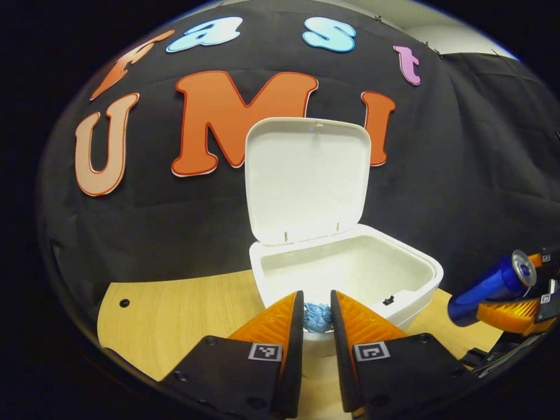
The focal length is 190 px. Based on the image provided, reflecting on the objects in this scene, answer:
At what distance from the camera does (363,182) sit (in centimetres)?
27.1

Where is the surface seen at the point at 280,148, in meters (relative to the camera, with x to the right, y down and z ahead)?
(-0.002, -0.088, 0.226)

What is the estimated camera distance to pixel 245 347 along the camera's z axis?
0.199 feet

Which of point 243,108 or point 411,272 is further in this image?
point 243,108

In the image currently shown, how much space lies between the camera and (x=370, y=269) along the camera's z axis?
290 mm

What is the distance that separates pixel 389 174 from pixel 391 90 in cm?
35.8

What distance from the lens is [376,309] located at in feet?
0.44

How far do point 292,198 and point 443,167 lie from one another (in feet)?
2.03

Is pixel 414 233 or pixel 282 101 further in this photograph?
pixel 414 233

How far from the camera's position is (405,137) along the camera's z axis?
1.713 ft

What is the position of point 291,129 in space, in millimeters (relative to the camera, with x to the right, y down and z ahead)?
(11, -115, 217)

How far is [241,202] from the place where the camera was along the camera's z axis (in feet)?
1.63

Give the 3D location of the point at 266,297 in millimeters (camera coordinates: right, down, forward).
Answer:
(-17, 102, 176)

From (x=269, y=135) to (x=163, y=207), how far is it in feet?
1.24

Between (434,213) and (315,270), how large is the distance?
55.5 centimetres

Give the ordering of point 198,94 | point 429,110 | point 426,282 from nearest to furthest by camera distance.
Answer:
1. point 426,282
2. point 198,94
3. point 429,110

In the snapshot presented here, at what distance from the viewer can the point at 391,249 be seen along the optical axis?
0.23 m

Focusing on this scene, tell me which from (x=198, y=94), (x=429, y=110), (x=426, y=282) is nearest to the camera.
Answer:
(x=426, y=282)

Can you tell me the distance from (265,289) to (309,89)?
50.6 cm

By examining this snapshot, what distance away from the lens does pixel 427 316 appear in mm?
313

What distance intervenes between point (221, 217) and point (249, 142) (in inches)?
12.96

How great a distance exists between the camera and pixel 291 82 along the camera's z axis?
37.3cm
